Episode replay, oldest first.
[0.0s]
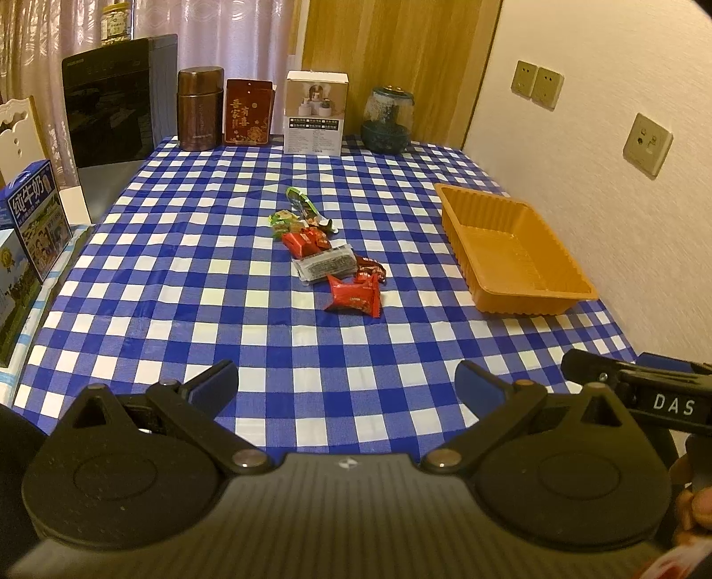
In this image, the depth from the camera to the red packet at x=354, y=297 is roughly 38.1 centimeters.
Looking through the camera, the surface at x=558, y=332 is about 40.9 centimeters away.
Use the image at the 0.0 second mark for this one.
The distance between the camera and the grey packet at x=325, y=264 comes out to 42.5 centimeters.
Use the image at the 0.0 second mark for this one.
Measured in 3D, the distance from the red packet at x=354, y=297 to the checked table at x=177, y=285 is 22.1 centimeters.
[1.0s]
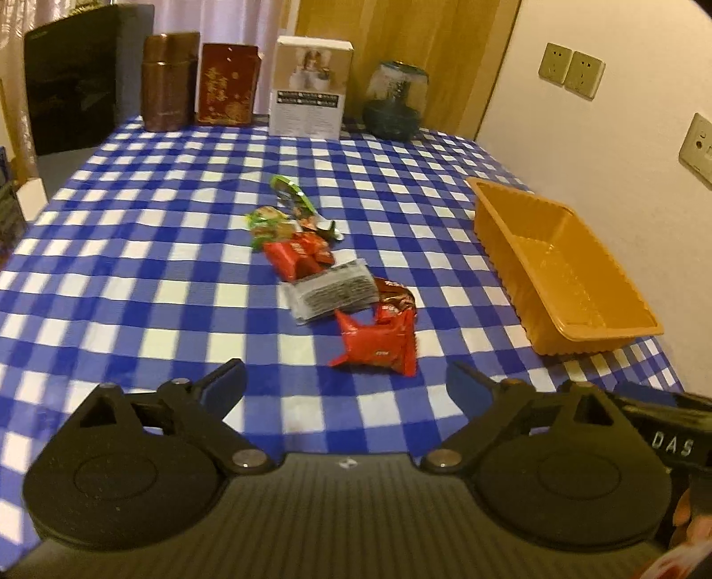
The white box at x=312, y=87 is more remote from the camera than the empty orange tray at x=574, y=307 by 15.5 centimeters.
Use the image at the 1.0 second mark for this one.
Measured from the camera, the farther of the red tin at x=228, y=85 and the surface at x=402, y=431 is the red tin at x=228, y=85.
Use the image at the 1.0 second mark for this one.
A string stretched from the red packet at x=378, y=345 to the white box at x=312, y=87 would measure 48.0 centimeters.
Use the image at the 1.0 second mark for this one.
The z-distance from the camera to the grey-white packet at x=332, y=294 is 27.8 centimeters.
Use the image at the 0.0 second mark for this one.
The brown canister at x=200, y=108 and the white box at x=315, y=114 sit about 26.3 centimeters from each other.
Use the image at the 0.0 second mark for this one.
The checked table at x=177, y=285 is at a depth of 38.0 centimeters.
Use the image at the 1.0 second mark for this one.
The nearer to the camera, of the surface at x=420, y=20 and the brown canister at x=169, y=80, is the brown canister at x=169, y=80.
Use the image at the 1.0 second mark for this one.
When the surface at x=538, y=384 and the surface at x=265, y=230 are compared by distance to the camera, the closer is the surface at x=538, y=384.
